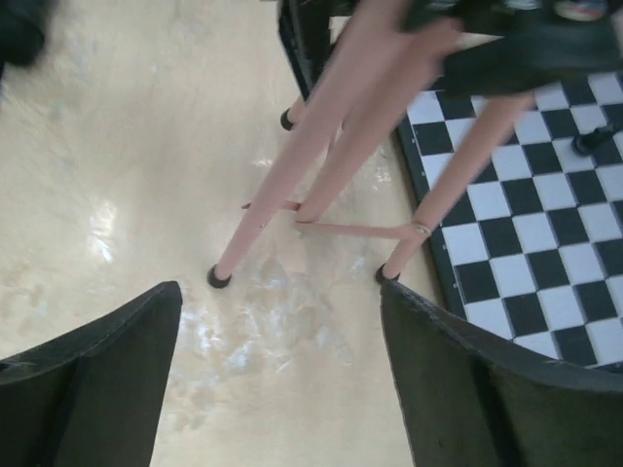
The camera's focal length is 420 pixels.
The distance from the camera to the point at (198, 81) is 16.7 in.
Between the point at (141, 250) and the point at (178, 34), the greater distance from the camera belongs to the point at (178, 34).
The point at (8, 110) is more remote from the camera than the point at (528, 50) by 11.6 in.
From the point at (341, 92) to the point at (572, 193) it is 15.2 in.
The estimated depth of the point at (341, 92) from the camera is 5.0 in.
